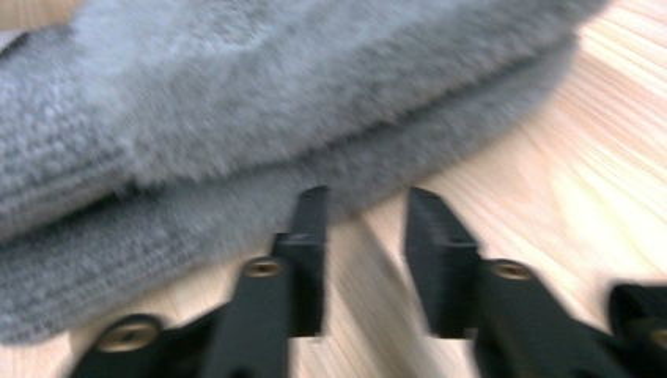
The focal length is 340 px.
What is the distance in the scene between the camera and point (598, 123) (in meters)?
0.145

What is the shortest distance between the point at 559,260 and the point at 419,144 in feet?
0.205

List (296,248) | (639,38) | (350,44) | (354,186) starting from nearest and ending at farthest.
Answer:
(296,248)
(350,44)
(354,186)
(639,38)

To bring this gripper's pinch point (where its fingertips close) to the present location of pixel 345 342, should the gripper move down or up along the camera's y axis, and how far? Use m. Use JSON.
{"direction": "down", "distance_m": 0.042}

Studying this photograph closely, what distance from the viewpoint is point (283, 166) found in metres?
0.109

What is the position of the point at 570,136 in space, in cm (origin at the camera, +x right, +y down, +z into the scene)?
(10.0, -2.2, 14.3)

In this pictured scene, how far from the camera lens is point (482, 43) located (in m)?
0.112

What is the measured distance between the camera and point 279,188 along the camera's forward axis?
108 millimetres

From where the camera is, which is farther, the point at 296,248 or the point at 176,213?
the point at 176,213

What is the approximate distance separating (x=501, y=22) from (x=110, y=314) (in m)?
0.157

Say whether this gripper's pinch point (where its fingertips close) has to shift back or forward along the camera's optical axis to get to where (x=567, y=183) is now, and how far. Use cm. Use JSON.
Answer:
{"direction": "forward", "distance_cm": 1.9}

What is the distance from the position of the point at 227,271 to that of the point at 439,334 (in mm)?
75

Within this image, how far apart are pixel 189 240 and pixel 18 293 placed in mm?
48

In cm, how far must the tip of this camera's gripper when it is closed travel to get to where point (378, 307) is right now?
3.4

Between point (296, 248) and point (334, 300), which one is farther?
point (334, 300)

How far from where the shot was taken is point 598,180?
0.431 ft

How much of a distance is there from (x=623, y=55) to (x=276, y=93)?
0.570 ft

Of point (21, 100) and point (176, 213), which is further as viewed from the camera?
point (176, 213)

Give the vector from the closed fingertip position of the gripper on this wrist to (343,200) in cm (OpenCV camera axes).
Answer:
(-0.5, -0.2, 1.3)

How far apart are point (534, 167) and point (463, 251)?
0.088 meters

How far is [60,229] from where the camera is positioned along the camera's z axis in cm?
10.1

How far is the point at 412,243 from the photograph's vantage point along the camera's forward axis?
3.52 inches

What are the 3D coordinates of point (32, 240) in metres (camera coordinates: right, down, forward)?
(-0.088, 0.015, 0.099)

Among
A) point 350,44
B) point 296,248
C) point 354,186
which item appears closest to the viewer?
point 296,248

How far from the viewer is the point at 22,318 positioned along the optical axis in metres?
0.098

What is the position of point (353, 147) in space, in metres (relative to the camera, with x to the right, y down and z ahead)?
(0.007, -0.014, 0.119)

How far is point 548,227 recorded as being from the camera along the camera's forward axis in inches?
4.85
